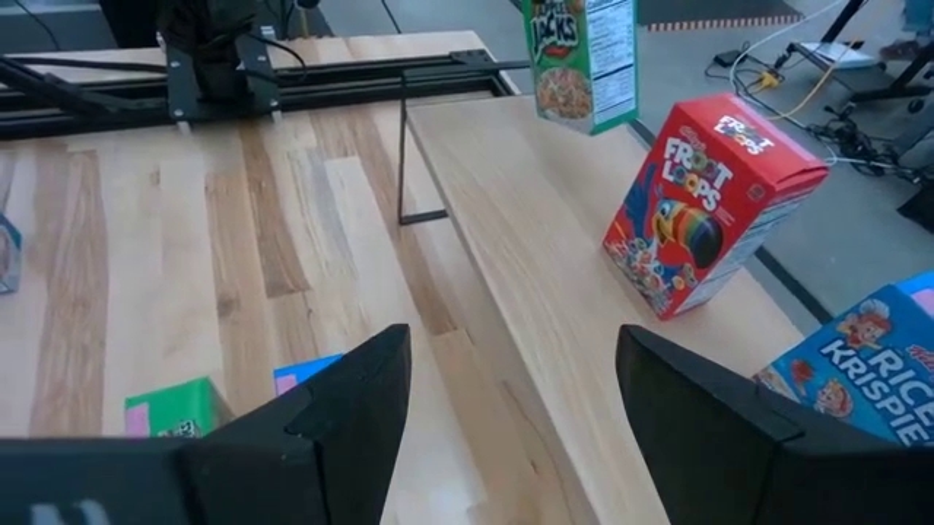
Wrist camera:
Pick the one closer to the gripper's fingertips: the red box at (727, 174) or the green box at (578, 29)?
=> The red box
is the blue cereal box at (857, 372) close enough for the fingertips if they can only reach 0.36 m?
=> Yes
